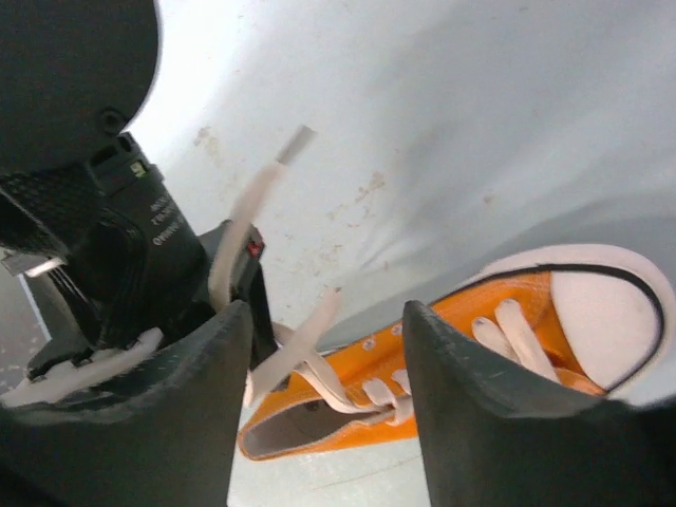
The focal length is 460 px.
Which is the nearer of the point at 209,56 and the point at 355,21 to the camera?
the point at 355,21

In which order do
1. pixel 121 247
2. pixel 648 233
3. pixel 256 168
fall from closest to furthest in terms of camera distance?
pixel 121 247 → pixel 648 233 → pixel 256 168

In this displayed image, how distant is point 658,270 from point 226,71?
0.304 m

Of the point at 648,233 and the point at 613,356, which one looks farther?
the point at 648,233

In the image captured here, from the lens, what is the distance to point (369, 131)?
29.8 cm

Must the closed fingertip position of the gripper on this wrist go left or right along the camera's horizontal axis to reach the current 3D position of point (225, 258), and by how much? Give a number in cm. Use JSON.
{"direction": "left", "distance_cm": 4.0}

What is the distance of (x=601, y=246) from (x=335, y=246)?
6.37 inches

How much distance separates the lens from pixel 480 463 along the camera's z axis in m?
0.074

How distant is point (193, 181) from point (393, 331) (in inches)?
8.21

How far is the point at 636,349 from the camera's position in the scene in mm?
213

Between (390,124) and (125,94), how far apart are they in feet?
0.722

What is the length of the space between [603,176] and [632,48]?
65 mm

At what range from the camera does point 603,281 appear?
213 mm

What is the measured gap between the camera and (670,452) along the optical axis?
0.123 feet

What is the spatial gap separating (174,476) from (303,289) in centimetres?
25.9

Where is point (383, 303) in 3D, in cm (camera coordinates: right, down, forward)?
(3.1, 3.4, 30.9)

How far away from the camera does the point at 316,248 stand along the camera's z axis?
326 millimetres

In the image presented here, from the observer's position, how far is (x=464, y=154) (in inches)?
10.78

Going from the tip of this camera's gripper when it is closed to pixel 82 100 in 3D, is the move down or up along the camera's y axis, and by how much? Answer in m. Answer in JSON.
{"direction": "up", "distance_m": 0.048}

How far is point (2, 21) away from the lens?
0.247ft

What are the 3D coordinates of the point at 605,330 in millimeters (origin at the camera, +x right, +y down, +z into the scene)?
(125, 36, 214)

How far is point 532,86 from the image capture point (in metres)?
0.253

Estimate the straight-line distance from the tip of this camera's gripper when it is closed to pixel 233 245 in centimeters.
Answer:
5.6

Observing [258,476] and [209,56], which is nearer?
[209,56]

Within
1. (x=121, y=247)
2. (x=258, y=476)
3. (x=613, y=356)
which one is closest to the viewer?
(x=121, y=247)

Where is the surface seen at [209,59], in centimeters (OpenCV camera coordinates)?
(-9.9, -14.9, 34.7)

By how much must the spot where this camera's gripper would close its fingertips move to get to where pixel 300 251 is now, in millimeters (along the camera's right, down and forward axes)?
(-23, -19, 183)
